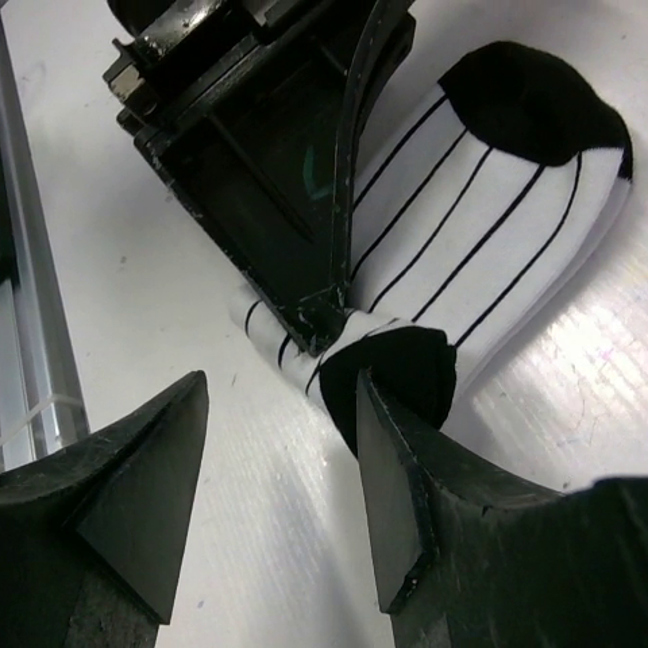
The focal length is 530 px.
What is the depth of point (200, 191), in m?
0.168
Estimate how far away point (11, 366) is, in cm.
28.5
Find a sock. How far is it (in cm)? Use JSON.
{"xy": [496, 189], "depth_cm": 17.4}
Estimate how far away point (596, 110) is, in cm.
15.5
